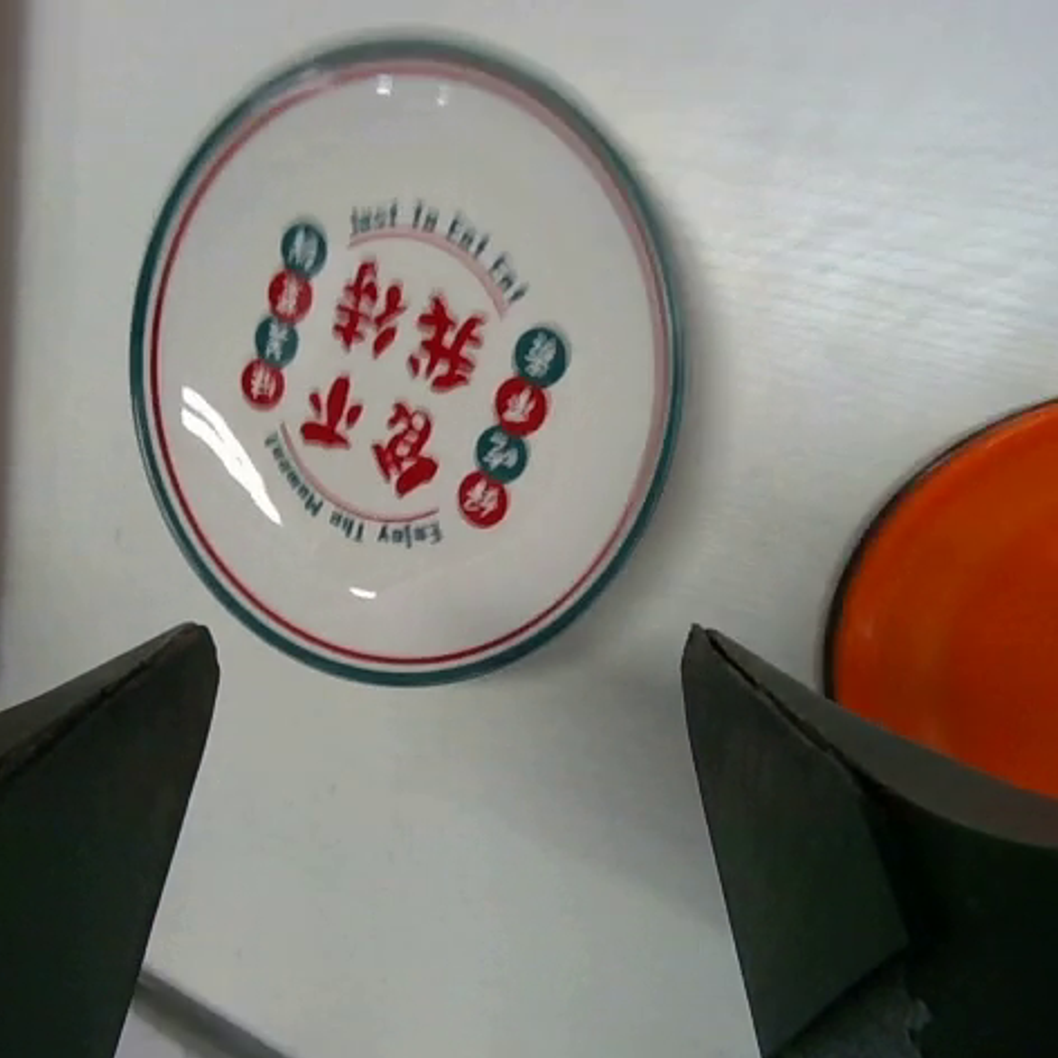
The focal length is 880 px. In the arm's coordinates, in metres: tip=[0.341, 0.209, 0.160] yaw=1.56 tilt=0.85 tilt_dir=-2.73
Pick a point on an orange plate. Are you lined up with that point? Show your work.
Orange plate: pixel (1045, 595)
Where the gripper would land if lowered vertically: (659, 551)
Error right in the picture ≈ 0.105 m
Error up in the picture ≈ -0.004 m
Picture right, in the arm's axes = (cos(yaw), sin(yaw)) = (cos(1.56), sin(1.56)) = (0.011, 1.000)
Picture up, in the arm's axes = (-sin(yaw), cos(yaw)) = (-1.000, 0.011)
Move = error right · picture right + error up · picture up = 0.105 · (0.011, 1.000) + (-0.004) · (-1.000, 0.011) = (0.005, 0.105) m
New position = tip + move = (0.341, 0.209) + (0.005, 0.105) = (0.346, 0.314) m
Distance to move = √(0.005² + 0.105²) = 0.105 m
Lined up (within 0.02 m)? 0.105 ≥ 0.02, so no
